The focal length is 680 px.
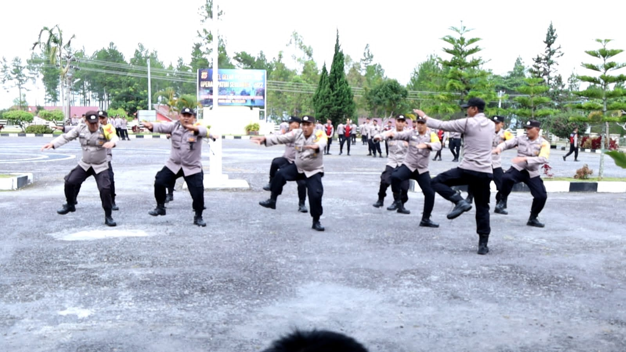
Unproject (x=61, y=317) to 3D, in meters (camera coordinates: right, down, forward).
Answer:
(-1.80, 1.01, 4.86)

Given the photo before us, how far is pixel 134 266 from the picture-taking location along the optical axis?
6.54 meters

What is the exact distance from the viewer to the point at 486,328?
4.78m

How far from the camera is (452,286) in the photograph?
5.99 m

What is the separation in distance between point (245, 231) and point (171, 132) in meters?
1.94

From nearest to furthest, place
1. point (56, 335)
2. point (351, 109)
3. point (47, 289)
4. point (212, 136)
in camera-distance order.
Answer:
point (56, 335), point (47, 289), point (212, 136), point (351, 109)

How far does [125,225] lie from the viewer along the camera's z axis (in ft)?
29.5

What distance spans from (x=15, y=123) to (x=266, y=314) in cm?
5226

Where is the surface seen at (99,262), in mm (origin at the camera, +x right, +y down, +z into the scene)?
(-2103, 857, 6688)

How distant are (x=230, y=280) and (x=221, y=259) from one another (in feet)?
2.95

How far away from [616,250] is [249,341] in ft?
17.4

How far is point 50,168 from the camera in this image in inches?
711

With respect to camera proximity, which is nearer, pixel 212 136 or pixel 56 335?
pixel 56 335

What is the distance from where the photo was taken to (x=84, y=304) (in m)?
5.20

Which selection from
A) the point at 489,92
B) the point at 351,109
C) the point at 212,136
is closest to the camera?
the point at 212,136

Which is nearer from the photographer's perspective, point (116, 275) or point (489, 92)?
point (116, 275)

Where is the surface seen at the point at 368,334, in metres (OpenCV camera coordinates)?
(0.38, 1.07, 4.59)

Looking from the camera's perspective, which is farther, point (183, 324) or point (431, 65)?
point (431, 65)

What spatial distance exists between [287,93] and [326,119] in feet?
85.0

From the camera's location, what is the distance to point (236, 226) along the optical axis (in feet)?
29.8

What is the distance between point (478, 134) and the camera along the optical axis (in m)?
8.04

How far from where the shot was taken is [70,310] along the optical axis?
5035mm

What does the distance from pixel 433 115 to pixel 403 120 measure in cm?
4926
